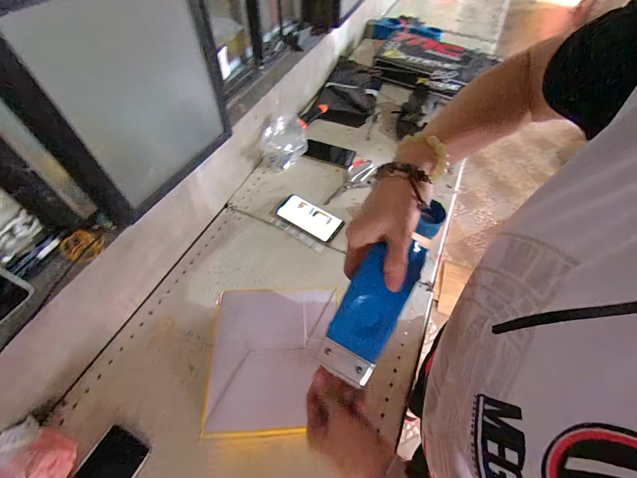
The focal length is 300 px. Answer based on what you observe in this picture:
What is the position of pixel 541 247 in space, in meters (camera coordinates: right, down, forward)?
(0.155, 0.006, 0.206)

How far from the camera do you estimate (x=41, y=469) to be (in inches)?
16.32

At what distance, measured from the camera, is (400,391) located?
51.9 centimetres

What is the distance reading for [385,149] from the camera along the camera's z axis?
2.949ft

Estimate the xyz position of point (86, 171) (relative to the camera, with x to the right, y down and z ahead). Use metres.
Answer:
(-0.304, -0.088, 0.390)

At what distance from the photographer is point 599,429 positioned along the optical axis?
0.416 feet

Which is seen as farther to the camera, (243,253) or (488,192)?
(488,192)

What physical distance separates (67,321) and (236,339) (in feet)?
0.88

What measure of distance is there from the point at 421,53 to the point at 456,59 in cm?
13.2

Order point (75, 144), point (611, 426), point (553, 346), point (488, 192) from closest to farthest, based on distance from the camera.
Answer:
point (611, 426)
point (553, 346)
point (75, 144)
point (488, 192)

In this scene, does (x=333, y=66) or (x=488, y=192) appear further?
(x=488, y=192)

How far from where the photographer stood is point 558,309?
167 millimetres

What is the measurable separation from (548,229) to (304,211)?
564 millimetres

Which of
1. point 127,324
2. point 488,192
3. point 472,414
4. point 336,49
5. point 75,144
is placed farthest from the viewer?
point 488,192

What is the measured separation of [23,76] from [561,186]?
1.612 feet

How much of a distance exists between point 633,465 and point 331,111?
1.01m

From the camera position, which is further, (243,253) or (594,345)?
(243,253)

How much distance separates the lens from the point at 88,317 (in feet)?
1.65

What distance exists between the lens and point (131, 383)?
511 millimetres

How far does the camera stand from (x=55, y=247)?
0.46 metres

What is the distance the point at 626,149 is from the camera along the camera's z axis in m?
0.18

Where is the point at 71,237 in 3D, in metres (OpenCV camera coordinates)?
(-0.385, -0.002, 0.462)

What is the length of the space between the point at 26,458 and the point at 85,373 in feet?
0.42
